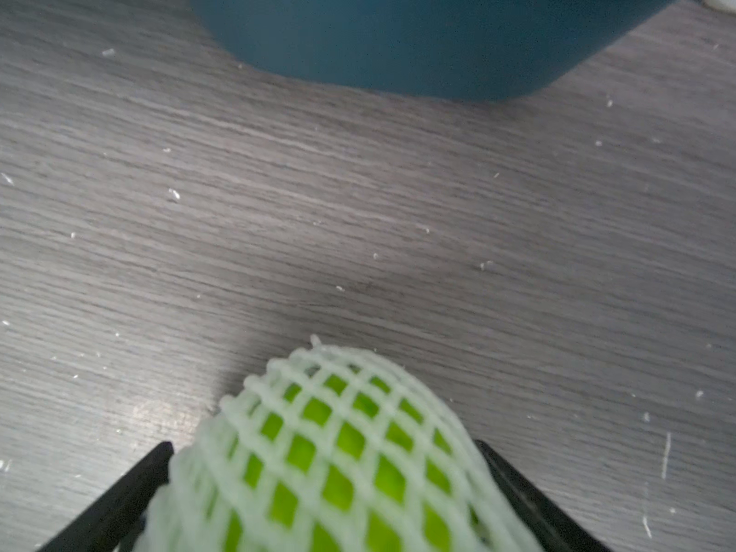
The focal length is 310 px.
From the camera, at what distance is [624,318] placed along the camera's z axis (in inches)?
4.95

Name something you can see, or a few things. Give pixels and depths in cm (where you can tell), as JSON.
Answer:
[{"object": "white foam net", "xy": [345, 358]}, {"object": "green custard apple", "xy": [333, 482]}, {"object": "grey table", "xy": [92, 229], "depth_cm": 9.9}, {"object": "dark blue tub", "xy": [402, 43]}]

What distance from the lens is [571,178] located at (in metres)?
0.12

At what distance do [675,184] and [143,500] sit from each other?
19.2 cm

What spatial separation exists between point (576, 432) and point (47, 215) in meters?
0.20

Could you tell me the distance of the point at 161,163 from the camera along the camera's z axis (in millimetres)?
102

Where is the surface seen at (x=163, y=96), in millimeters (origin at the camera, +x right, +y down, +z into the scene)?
(-73, -60, 102)

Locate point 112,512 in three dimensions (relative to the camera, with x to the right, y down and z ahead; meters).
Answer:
(-0.055, 0.048, 0.059)

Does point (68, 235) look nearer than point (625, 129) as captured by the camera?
Yes

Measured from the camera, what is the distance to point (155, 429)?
0.336 ft

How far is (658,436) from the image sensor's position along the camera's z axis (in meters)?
0.13

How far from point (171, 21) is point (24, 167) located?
0.07 metres

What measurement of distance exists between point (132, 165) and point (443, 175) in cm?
11.2

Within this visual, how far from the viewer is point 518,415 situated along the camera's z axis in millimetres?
121

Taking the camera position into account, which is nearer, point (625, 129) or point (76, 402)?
point (76, 402)

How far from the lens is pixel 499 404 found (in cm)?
12.0

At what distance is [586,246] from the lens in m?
0.12
